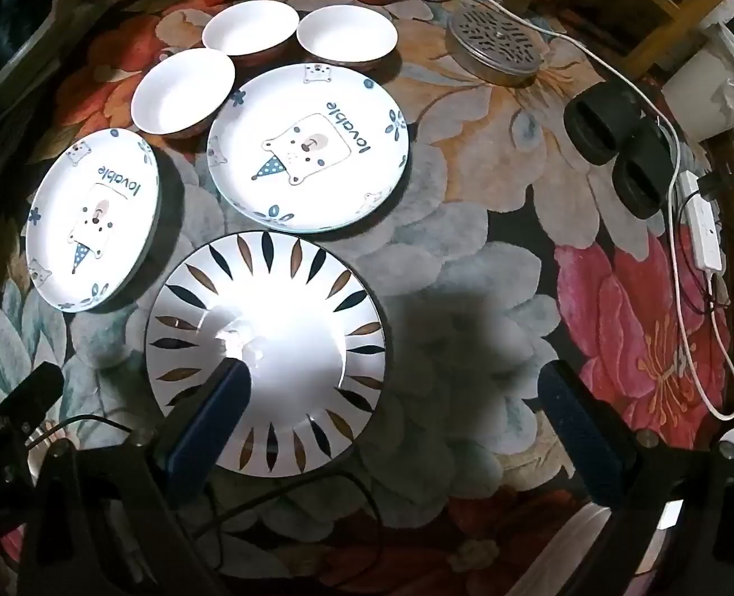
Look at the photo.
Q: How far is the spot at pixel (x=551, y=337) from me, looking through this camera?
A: roughly 32.3 cm
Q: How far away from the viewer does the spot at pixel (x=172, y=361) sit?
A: roughly 25.9 cm
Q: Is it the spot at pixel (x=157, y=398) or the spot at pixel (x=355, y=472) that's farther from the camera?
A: the spot at pixel (x=355, y=472)
